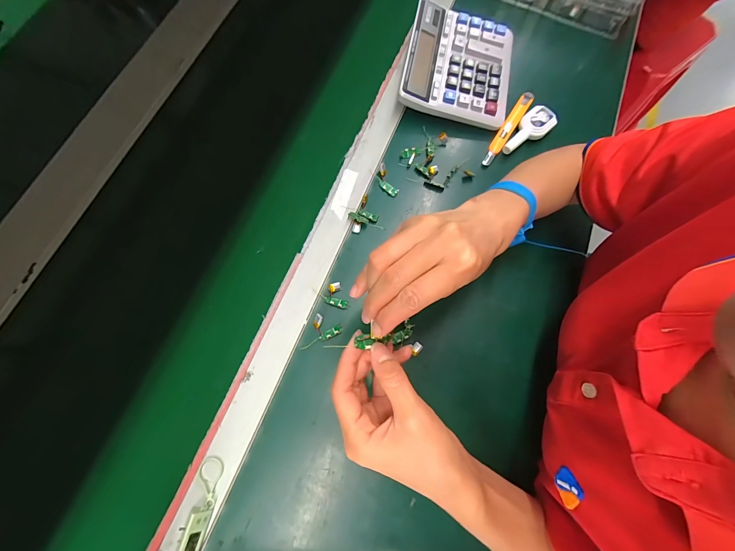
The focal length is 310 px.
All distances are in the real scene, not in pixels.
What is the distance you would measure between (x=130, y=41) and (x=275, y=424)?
3.986ft

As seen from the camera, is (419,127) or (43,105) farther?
(43,105)

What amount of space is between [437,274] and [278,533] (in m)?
0.32

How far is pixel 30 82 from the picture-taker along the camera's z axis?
2.780 ft

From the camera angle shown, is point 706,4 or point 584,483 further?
point 706,4

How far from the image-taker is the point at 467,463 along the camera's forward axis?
0.22 meters

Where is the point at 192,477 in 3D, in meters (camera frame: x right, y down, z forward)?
(-0.186, 0.214, 0.329)

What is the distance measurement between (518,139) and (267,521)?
1.818ft

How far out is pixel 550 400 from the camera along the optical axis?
0.973 feet

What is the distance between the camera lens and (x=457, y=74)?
43.3 centimetres

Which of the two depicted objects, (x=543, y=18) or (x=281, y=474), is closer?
(x=281, y=474)

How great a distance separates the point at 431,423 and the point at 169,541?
0.31 m

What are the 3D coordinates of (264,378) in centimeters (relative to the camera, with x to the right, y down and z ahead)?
(-11.9, 11.9, 35.6)

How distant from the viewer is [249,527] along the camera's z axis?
0.32 metres

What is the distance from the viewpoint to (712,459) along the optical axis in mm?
163

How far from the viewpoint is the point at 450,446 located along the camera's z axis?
0.21 m

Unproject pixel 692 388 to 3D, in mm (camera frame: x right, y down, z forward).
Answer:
(201, 70, 192)

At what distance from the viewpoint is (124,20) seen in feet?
2.96

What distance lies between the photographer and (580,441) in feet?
0.80

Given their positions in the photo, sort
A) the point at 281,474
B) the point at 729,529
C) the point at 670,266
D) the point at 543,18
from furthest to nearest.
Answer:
the point at 543,18
the point at 281,474
the point at 670,266
the point at 729,529

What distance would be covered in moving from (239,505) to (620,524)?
0.33 metres

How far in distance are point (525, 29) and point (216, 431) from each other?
0.76 metres

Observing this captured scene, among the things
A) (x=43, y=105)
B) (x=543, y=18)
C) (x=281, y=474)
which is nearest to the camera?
(x=281, y=474)
